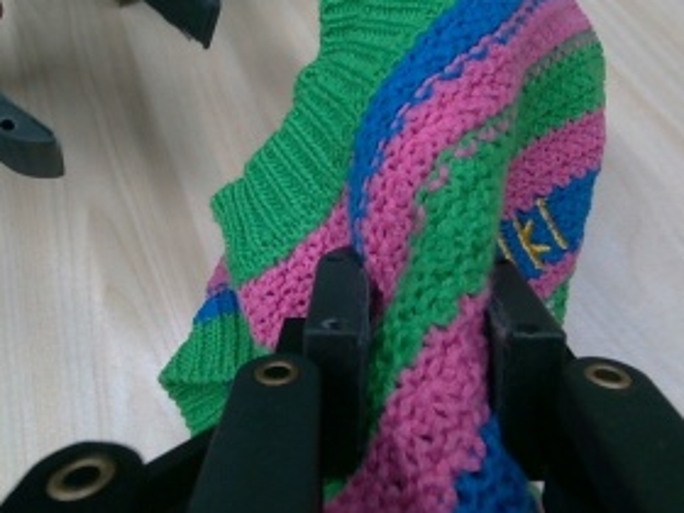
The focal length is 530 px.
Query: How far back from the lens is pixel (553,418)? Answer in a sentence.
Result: The z-distance from the camera to pixel (553,418) is 71 mm.
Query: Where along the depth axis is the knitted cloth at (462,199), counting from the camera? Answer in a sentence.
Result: The knitted cloth at (462,199) is at a depth of 81 mm.
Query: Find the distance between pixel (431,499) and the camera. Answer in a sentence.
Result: The distance between the lens and pixel (431,499) is 69 mm.
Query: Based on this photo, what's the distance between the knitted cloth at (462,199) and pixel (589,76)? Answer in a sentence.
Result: The distance of the knitted cloth at (462,199) from pixel (589,76) is about 60 mm.
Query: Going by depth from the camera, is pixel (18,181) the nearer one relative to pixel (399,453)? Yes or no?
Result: No
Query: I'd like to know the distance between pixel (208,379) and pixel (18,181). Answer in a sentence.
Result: Taking depth into account, pixel (208,379) and pixel (18,181) are 177 mm apart.
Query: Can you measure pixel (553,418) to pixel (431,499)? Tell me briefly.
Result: Straight-line distance, pixel (553,418) to pixel (431,499): 20 mm.
